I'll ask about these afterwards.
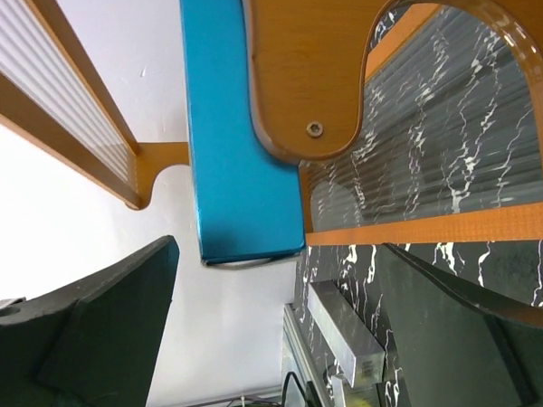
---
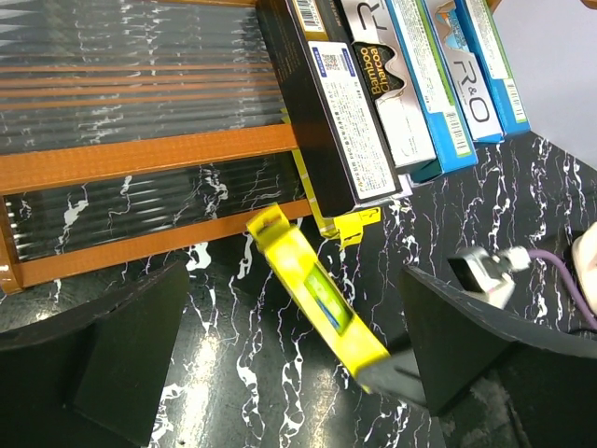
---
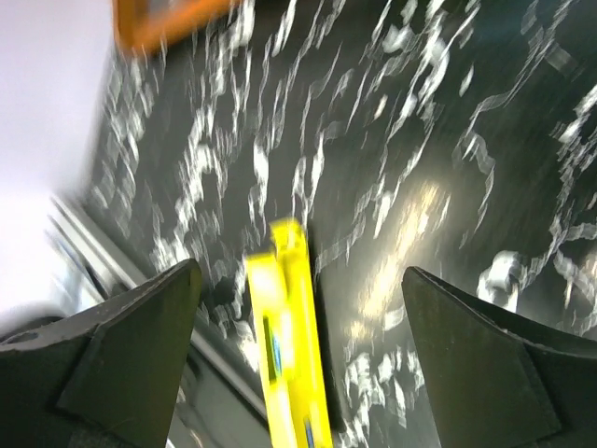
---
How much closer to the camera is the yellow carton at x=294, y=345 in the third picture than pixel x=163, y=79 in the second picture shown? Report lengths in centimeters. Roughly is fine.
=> 12 centimeters.
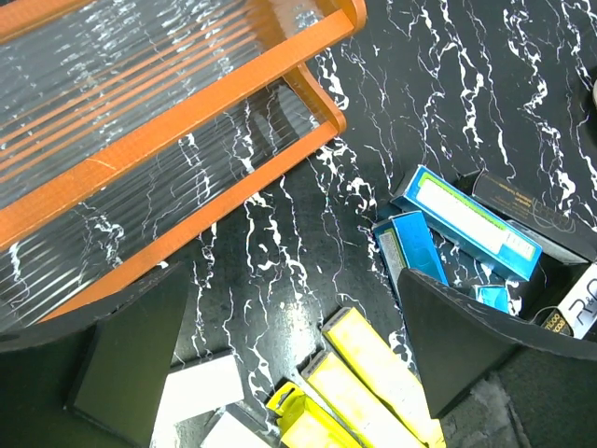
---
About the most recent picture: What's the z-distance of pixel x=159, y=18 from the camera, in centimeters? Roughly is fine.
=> Roughly 44 centimeters.
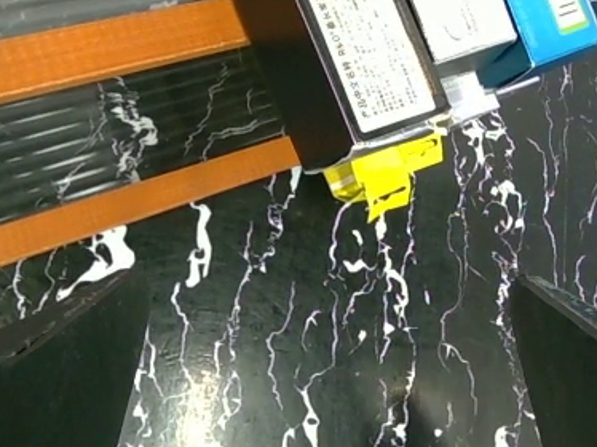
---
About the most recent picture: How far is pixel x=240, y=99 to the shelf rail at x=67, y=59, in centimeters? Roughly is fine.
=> Roughly 11 centimeters.
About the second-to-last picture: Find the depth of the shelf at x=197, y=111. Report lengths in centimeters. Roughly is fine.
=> Roughly 27 centimeters.
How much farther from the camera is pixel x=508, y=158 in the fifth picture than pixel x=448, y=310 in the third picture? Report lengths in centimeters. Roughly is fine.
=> 40 centimeters.
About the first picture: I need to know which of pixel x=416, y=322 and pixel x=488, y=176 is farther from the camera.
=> Pixel x=488, y=176.
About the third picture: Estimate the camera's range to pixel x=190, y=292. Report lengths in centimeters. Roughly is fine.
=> Roughly 14 centimeters.
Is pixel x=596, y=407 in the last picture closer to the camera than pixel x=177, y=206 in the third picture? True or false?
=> True.
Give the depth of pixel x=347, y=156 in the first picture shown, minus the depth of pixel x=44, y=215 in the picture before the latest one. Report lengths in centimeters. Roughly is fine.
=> 23 centimeters.
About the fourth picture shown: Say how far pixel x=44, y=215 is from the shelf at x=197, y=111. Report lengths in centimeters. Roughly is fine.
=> Roughly 12 centimeters.
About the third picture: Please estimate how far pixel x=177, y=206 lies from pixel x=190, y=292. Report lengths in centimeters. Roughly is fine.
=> Roughly 29 centimeters.
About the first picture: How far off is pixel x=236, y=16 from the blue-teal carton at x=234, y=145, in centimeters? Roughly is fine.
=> Roughly 5 centimeters.
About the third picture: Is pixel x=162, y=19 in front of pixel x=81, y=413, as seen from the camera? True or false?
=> False.
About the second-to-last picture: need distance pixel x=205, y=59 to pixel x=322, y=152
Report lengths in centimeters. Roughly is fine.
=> Roughly 18 centimeters.
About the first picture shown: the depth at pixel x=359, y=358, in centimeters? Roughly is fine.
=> Roughly 39 centimeters.
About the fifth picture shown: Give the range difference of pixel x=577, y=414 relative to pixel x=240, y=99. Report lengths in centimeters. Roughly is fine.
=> Roughly -31 centimeters.
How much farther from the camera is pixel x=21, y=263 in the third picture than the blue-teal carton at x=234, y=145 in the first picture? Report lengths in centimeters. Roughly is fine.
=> 47 centimeters.
